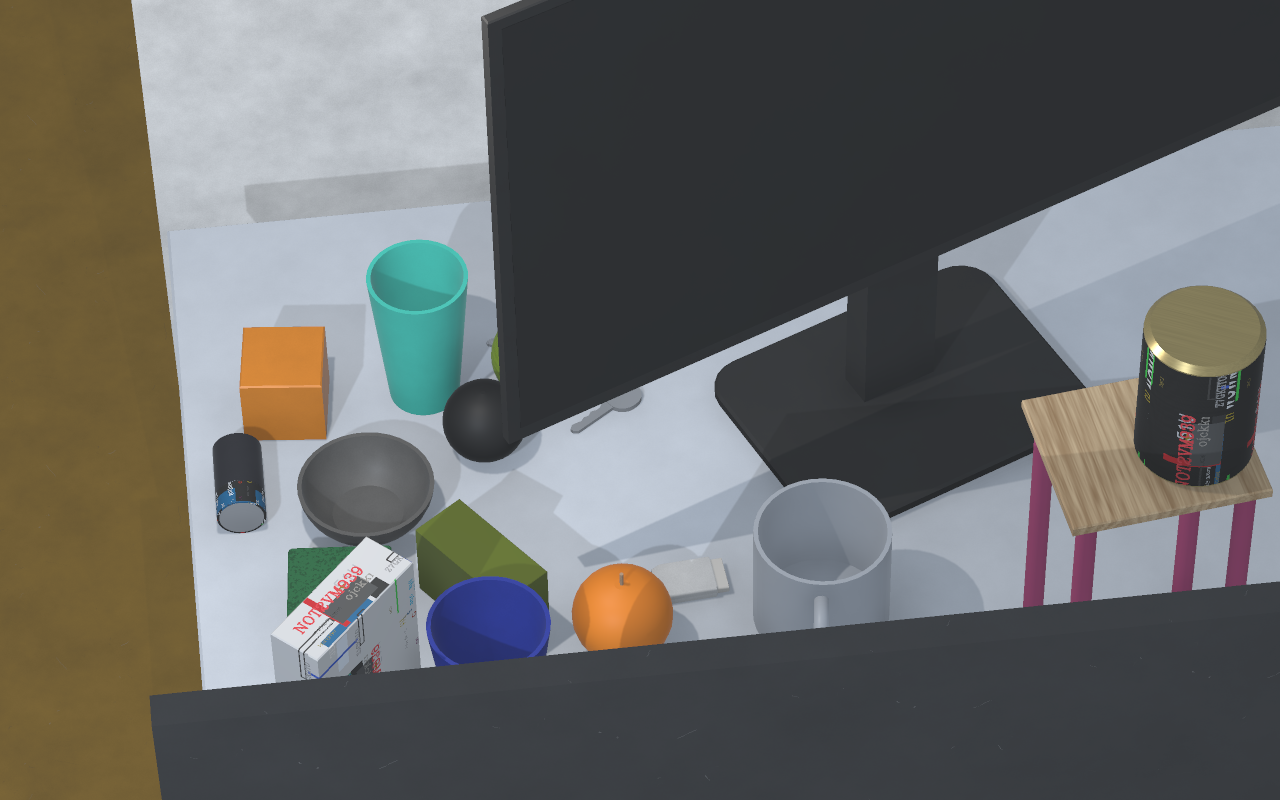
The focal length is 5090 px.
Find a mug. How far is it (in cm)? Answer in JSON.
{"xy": [821, 557], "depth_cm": 337.0}
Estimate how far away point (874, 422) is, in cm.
344.3
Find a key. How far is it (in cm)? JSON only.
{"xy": [614, 405], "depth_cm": 346.4}
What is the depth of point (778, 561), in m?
3.356
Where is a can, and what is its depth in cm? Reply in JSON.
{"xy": [1199, 385], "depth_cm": 305.2}
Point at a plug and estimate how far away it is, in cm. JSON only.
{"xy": [693, 578], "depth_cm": 335.5}
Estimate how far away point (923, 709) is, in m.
2.642
